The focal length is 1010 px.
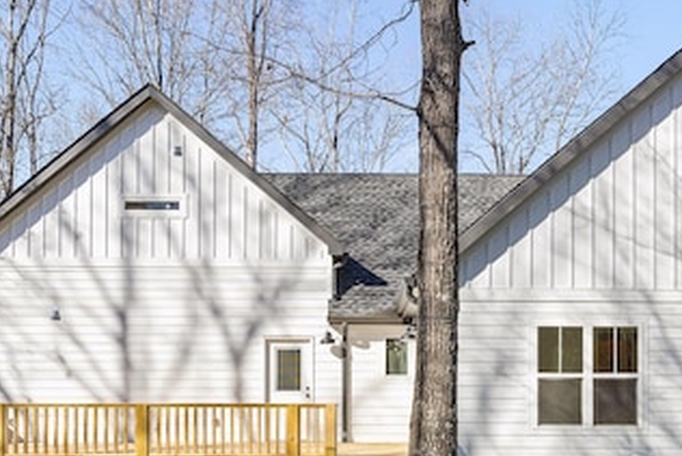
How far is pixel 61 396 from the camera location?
16.5 m

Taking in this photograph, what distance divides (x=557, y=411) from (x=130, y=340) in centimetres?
702

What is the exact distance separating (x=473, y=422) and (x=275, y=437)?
2.95m

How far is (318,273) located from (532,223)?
4065mm

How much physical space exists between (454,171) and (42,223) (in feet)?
31.2

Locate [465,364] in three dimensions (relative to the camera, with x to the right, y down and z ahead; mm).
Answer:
(1740, 1909, 14053)

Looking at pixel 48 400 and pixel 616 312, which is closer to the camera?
pixel 616 312

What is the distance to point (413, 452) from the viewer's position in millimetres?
9127

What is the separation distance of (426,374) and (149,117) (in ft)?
30.0

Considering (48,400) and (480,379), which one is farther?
(48,400)

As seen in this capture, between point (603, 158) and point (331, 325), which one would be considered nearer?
point (603, 158)

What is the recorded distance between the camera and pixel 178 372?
16.6m

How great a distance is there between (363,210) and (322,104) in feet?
51.9

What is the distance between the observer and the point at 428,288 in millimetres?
9223

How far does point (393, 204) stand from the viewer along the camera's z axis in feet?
67.5

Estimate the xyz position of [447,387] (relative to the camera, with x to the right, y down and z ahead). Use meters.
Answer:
(0.97, 1.45, 9.09)

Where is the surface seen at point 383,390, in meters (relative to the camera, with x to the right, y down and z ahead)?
(0.70, 2.69, 16.68)

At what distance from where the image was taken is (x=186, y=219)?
16.7 meters

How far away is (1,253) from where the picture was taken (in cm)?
1672

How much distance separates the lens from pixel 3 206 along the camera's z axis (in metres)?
16.4

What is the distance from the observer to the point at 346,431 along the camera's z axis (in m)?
16.6
